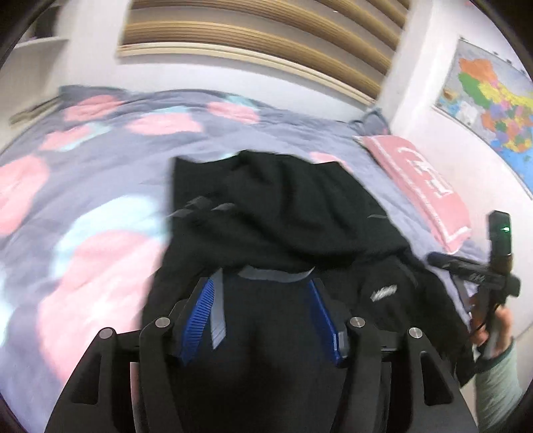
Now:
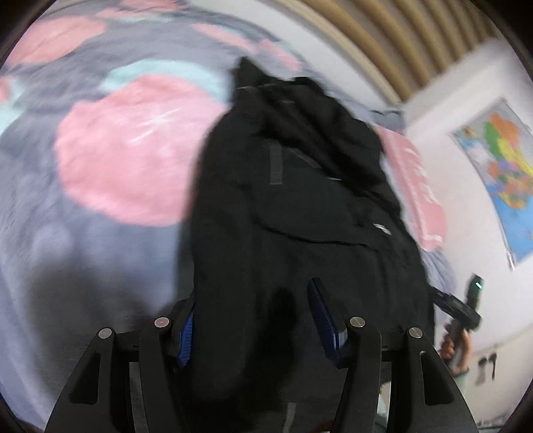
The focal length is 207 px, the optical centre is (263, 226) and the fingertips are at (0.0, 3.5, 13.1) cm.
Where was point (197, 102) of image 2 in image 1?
[134, 256]
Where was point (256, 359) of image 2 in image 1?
out of view
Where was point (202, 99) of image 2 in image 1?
[139, 249]
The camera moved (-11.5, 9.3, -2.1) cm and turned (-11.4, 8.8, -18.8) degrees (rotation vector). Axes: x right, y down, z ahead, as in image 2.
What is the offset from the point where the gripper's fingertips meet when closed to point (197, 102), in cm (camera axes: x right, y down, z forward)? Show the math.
Match in image 1: (134, 256)
Lens distortion: too large to triangulate
Depth ≈ 21.1 cm
Right of the camera ≈ -8.1 cm
Down from the camera ≈ -15.3 cm
From the fingertips = (right, down, depth) - fingertips = (-8.1, -15.3, 21.1) - (0.0, 3.5, 13.1) = (-8.1, -18.8, 8.0) cm
Between the fingers? no
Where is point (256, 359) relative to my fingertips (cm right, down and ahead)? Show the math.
Match in image 1: out of view, so can't triangulate
Depth ≈ 11.5 cm
Right of the camera ≈ -0.5 cm
Down from the camera ≈ 8.7 cm
From the fingertips = (right, down, depth) - fingertips = (-0.5, 8.7, 11.5) - (0.0, 3.5, 13.1) = (-0.5, 5.2, -1.6) cm
Between the fingers? no
